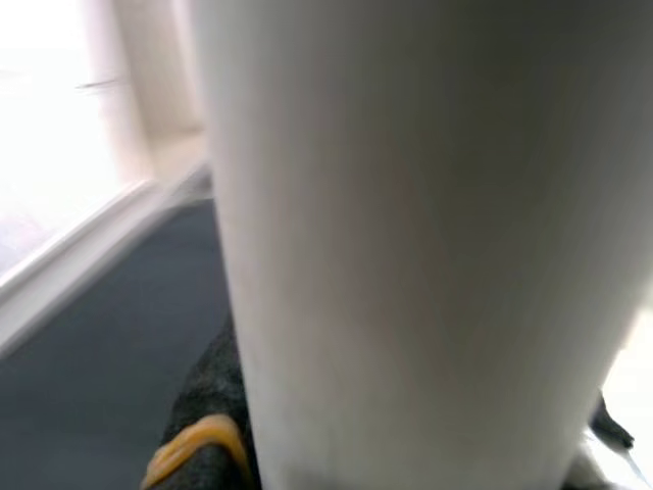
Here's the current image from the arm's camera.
What's the camera depth reading for point (512, 411)? Use inches. No need to be exact. Number only.
Answer:
2
What distance is point (472, 314) from the camera at? Use inches. No need to be exact. Number only.
Answer:
2
How far back from the lens is point (380, 281)? Use inches. No need to be exact. Number only.
Answer:
2
From where this photo was taken, how far away is point (317, 257)? Use inches. No need to be exact. Number only.
Answer:
2
